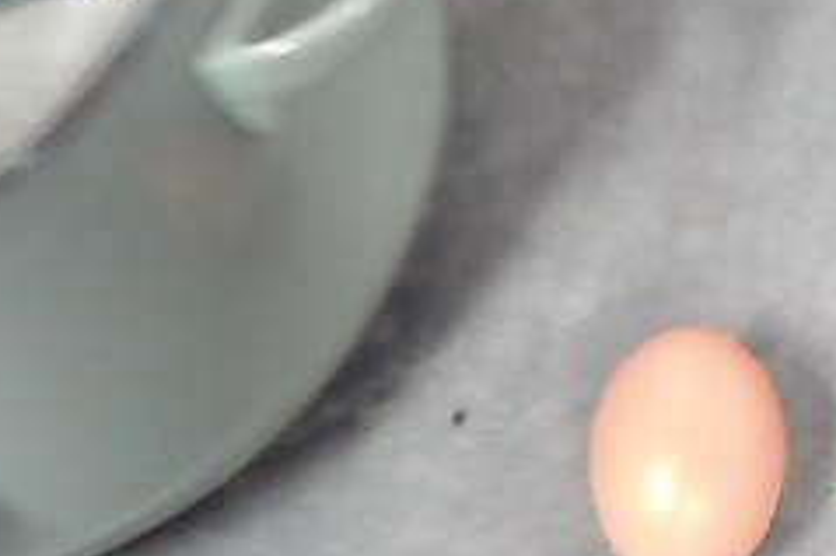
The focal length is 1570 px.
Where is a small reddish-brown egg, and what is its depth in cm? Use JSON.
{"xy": [690, 456], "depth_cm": 32.9}
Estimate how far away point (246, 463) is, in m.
0.39
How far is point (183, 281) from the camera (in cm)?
31.4
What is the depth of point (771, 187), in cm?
39.2
